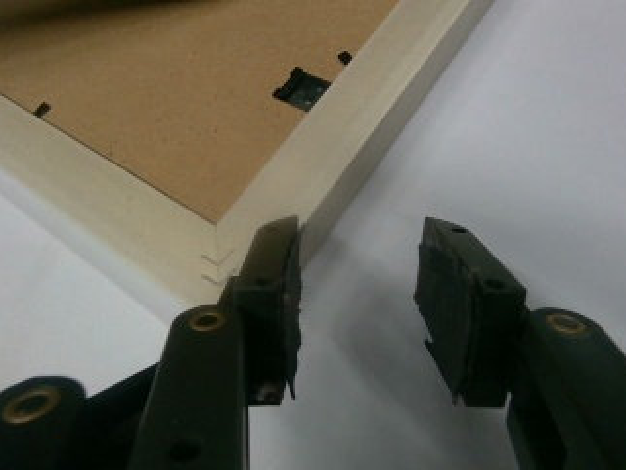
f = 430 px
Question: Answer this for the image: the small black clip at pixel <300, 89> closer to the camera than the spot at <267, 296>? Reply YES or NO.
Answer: NO

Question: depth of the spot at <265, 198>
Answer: I'd estimate 11.3 cm.

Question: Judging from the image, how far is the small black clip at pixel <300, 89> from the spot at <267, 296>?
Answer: roughly 10.0 cm

